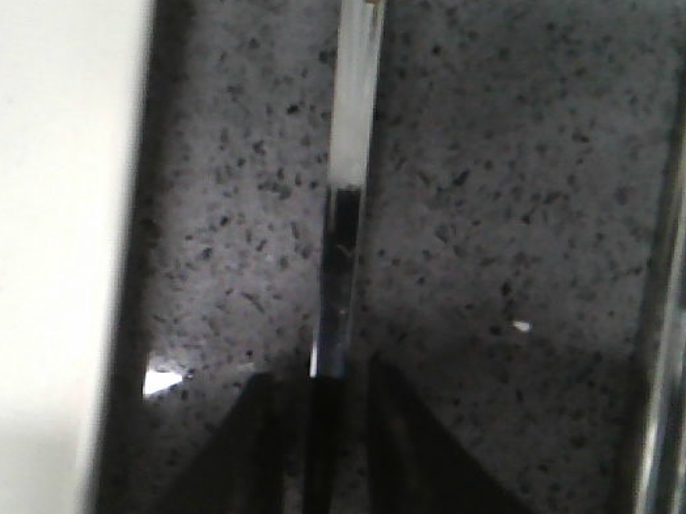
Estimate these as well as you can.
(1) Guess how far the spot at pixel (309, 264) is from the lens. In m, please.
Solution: Depth: 0.126 meters.
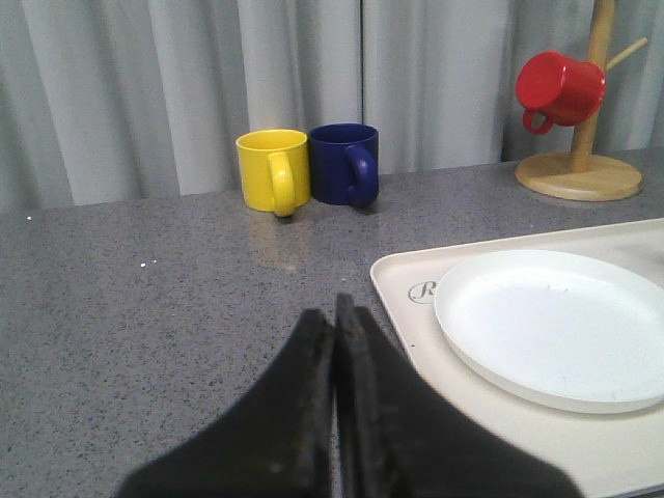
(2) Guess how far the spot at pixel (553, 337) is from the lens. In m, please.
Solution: Depth: 0.389 meters.
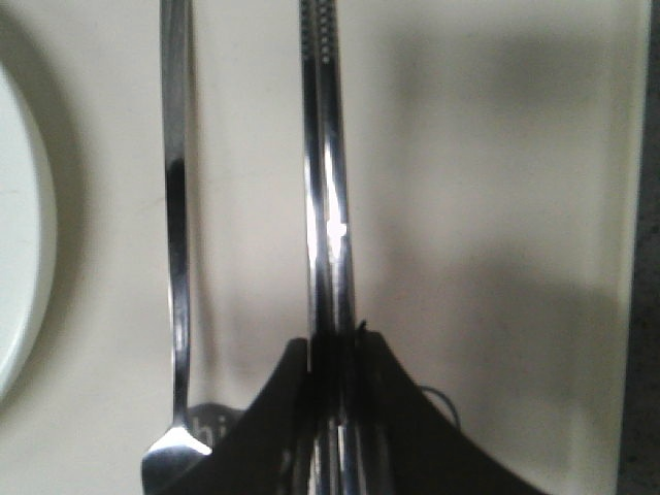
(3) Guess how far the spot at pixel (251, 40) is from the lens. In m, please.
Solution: Depth: 0.163 meters.
